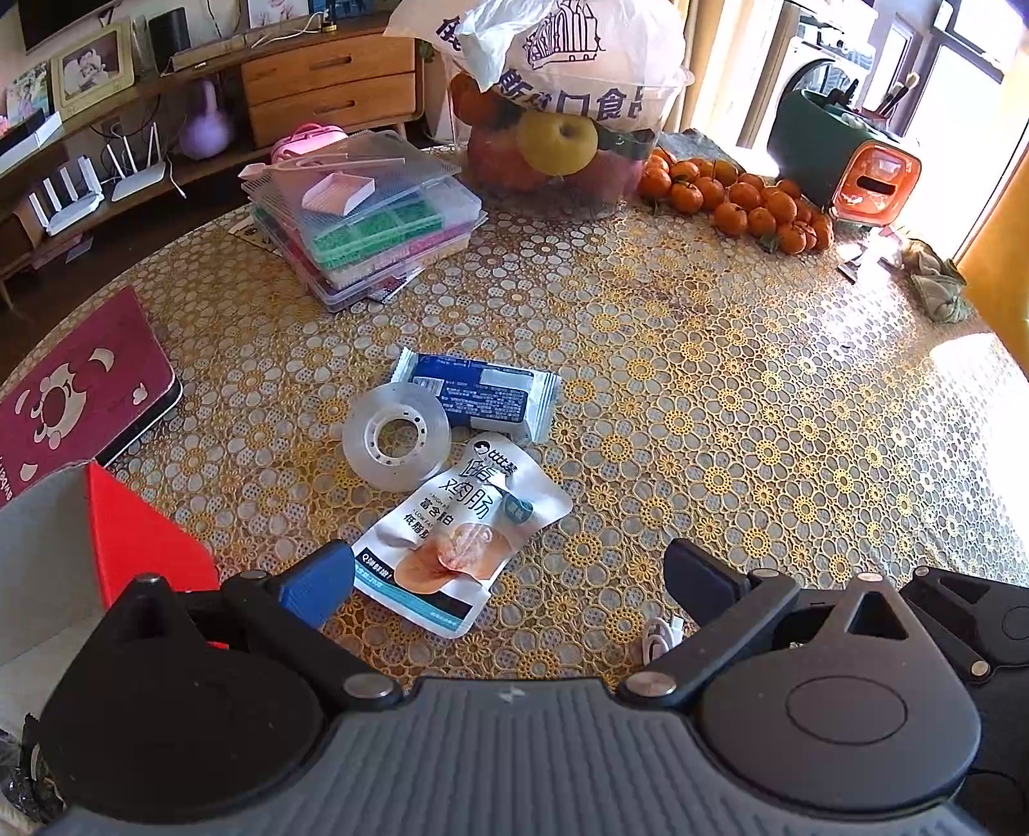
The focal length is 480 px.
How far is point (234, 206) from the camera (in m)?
1.19
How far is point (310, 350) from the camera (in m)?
0.30
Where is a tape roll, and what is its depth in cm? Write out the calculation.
Position in the image: (394, 402)
Endpoints: (396, 382), (396, 490)
Span in the image = 490 - 382 = 108 px
Physical span ~ 6.0 cm
Depth = focal length * physical span / span in the image = 480 * 6.0 / 108 = 26.7 cm
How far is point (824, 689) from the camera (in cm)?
4.9
